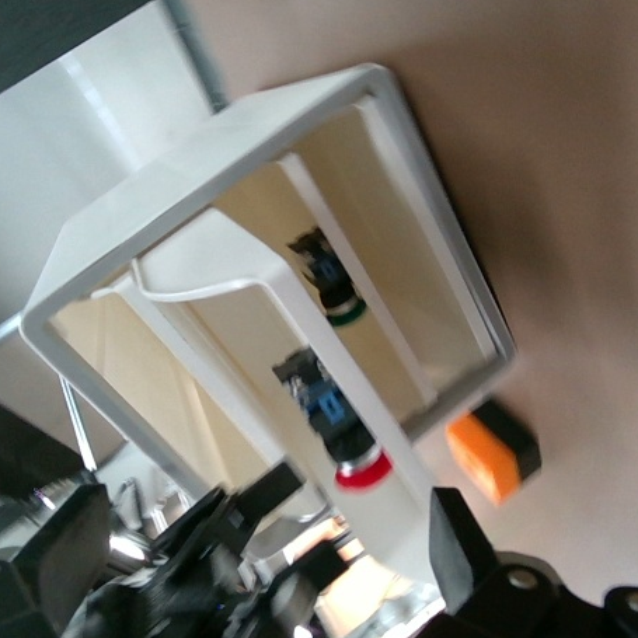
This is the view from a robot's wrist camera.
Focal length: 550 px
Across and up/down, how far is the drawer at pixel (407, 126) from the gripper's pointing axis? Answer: right 8.2 centimetres, then up 17.0 centimetres
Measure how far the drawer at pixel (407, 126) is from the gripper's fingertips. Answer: 29.6 centimetres
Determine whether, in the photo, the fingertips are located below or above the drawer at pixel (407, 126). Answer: below
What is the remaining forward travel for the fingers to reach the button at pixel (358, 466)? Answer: 13.7 centimetres
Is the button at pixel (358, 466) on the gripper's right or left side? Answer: right
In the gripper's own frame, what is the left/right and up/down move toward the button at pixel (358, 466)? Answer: right 4.1 centimetres, then down 3.7 centimetres
